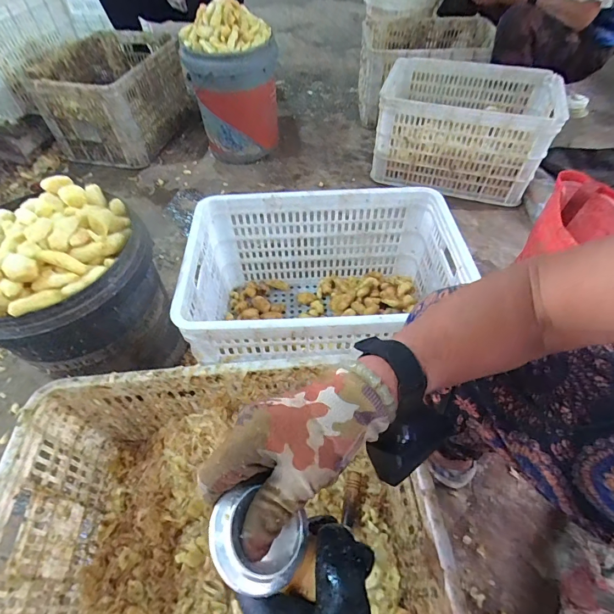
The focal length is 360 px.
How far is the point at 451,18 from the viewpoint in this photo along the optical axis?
1418mm

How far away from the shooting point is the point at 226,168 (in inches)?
51.17

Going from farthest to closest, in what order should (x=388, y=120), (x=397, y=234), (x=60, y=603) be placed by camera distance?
1. (x=388, y=120)
2. (x=397, y=234)
3. (x=60, y=603)

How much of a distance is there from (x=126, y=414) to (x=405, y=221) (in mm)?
692

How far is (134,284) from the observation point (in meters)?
0.59

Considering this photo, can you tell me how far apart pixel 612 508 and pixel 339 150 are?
4.202 feet

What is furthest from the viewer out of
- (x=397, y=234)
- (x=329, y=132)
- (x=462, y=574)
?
(x=329, y=132)

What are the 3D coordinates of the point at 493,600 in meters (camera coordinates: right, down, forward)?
(0.297, 0.468, 0.577)

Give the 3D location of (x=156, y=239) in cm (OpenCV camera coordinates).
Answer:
(-45.7, -20.6, 110.0)

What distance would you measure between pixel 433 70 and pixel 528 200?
21.80 inches

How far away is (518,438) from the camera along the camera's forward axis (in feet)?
1.29

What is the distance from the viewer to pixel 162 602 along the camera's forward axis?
0.55 meters

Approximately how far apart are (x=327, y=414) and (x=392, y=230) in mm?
708

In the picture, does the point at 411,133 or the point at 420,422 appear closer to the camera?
the point at 420,422

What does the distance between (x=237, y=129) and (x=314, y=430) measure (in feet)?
4.22

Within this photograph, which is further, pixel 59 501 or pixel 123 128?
pixel 123 128

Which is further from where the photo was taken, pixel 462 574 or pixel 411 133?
pixel 411 133

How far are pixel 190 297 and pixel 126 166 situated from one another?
919 millimetres

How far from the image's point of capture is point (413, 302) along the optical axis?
84.7 cm

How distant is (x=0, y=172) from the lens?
1.28 m

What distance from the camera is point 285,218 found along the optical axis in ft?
2.67

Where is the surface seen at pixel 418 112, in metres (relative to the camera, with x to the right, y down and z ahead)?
(0.324, -0.566, 1.055)

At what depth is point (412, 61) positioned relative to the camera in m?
1.25
